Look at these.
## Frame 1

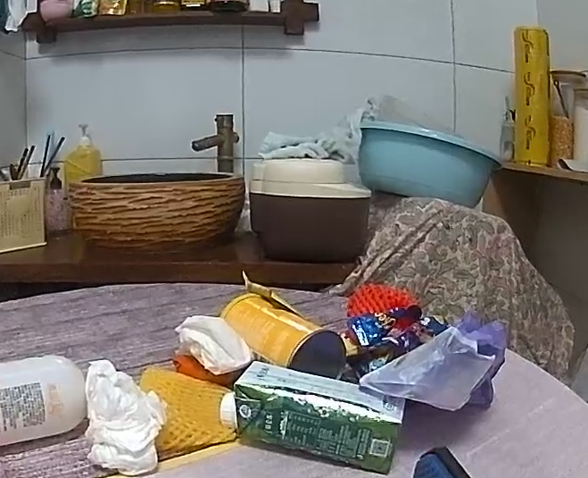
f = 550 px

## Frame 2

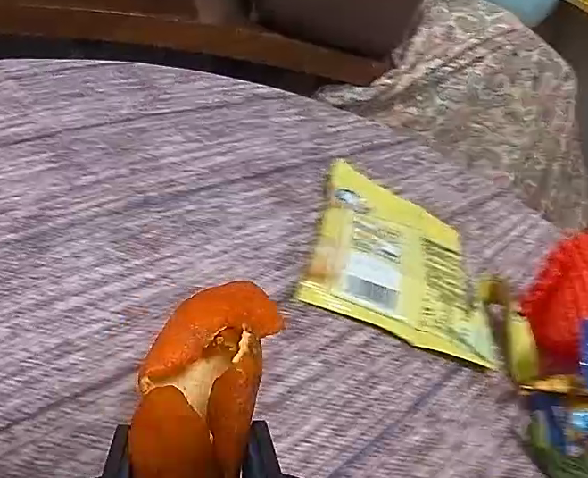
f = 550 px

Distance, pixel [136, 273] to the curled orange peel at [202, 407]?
0.14 meters
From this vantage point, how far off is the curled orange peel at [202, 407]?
0.11 meters
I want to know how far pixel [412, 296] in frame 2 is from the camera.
0.27 meters
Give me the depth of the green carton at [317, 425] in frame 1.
0.37 meters
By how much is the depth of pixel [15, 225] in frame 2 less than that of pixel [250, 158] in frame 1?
1.23 meters
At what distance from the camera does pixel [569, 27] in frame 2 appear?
1.18 meters
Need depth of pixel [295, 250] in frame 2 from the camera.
0.29 meters
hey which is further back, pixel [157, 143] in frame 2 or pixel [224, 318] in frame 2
pixel [157, 143] in frame 2
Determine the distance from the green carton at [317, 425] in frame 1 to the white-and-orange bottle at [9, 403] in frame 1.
0.22 meters
